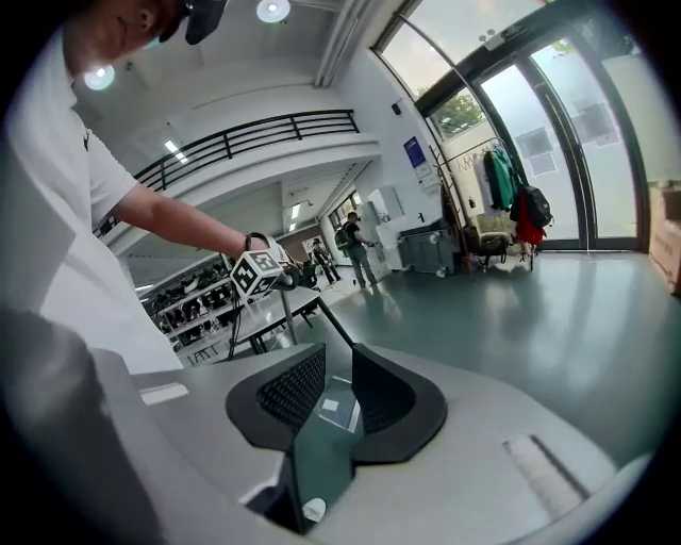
Need the camera-distance difference: pixel [378, 249] minus the dustpan at [334, 405].
approx. 2.45 meters
Need the camera-distance difference: pixel [211, 324] minus pixel [259, 241].
approx. 2.14 meters
Need the camera-distance difference: pixel [275, 163] minus pixel [460, 291].
approx. 0.60 meters
Depth estimate for pixel [218, 265], please.
approx. 2.28 meters
If I'm looking through this camera, how far away is pixel [227, 137]?
approx. 1.91 meters
